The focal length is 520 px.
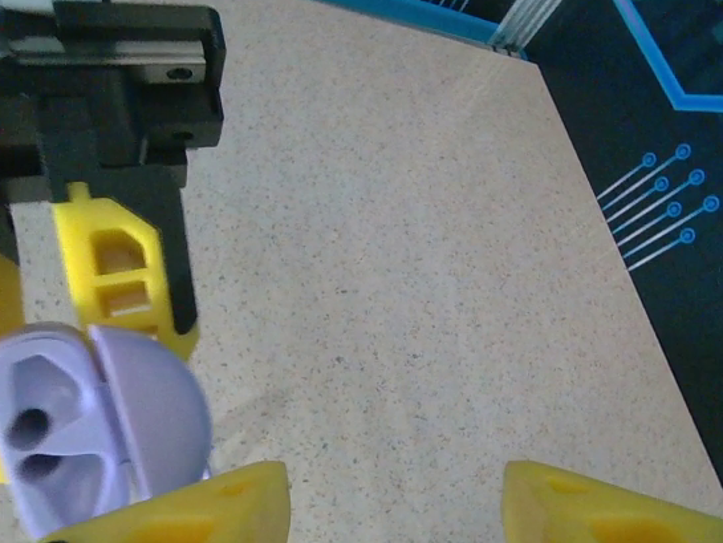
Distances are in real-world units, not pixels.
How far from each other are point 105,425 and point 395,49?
2.141 feet

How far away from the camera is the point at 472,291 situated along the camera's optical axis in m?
0.53

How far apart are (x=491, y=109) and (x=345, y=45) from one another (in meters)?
0.21

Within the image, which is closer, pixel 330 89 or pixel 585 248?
pixel 330 89

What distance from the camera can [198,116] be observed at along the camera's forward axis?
14.1 cm

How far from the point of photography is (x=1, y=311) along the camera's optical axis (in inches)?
4.95

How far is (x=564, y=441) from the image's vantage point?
0.48 meters

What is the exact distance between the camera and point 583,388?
525 mm

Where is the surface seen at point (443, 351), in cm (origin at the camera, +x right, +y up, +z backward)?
(7.7, -7.4, -47.7)

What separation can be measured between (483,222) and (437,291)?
0.12 meters

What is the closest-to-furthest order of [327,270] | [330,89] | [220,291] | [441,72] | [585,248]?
[220,291]
[327,270]
[330,89]
[585,248]
[441,72]

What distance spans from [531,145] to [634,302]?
9.69 inches

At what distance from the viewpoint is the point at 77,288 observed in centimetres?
11.5

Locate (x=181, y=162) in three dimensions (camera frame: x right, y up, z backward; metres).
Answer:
(-0.052, 0.031, -0.153)

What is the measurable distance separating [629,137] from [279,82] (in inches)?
17.61

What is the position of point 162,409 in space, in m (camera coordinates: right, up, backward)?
(-0.040, -0.028, -0.105)

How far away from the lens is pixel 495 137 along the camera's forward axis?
2.200 feet

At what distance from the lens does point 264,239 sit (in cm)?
45.8

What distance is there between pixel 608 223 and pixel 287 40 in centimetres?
46.8

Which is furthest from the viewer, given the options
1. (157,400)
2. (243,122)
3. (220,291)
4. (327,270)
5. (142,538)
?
(243,122)

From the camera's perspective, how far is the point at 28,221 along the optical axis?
386 millimetres

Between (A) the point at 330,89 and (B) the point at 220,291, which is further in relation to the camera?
(A) the point at 330,89
